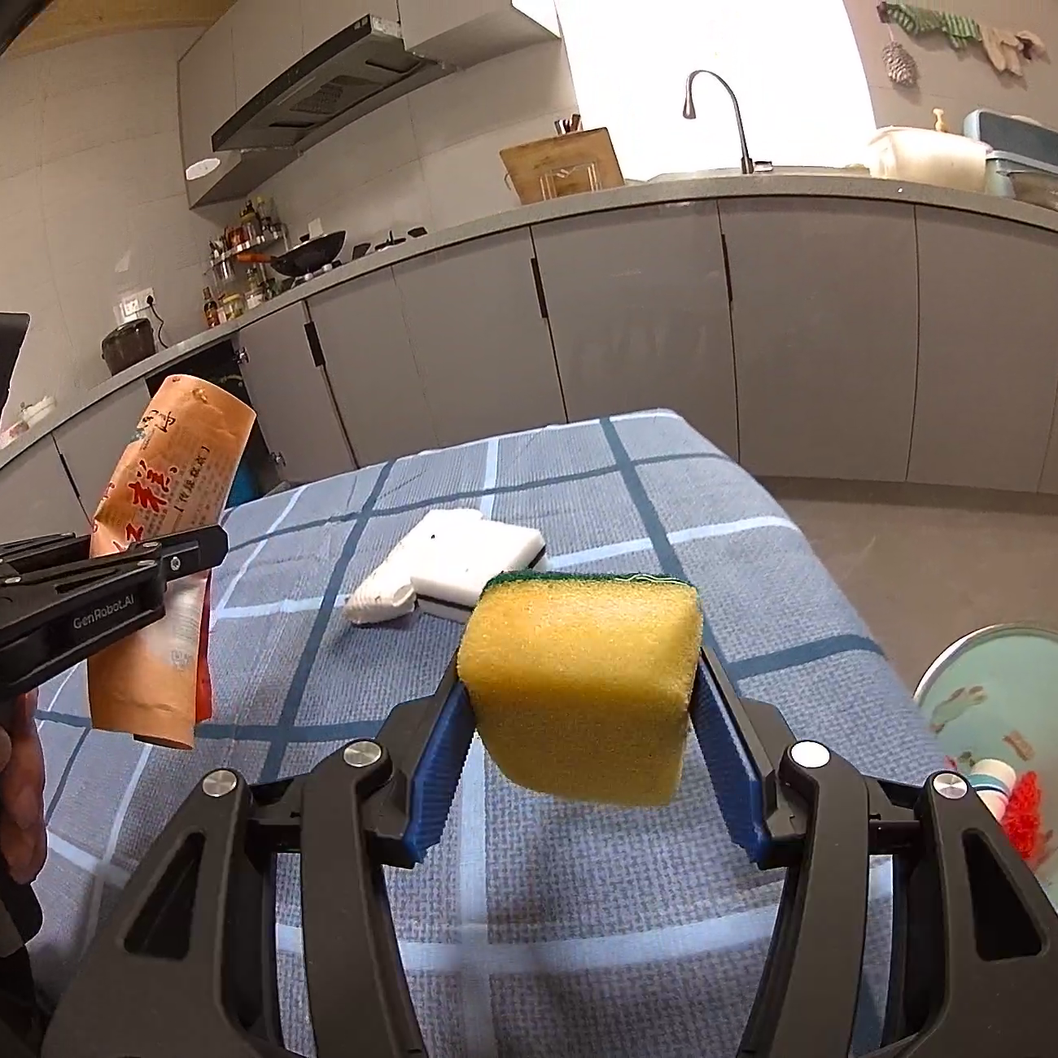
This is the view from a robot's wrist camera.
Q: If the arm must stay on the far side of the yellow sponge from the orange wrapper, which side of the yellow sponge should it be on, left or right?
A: right
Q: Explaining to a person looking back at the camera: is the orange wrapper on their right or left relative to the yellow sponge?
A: right
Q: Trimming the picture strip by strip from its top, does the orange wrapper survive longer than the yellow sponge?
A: no
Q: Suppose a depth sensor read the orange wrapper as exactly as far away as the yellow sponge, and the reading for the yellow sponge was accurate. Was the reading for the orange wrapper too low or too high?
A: too low
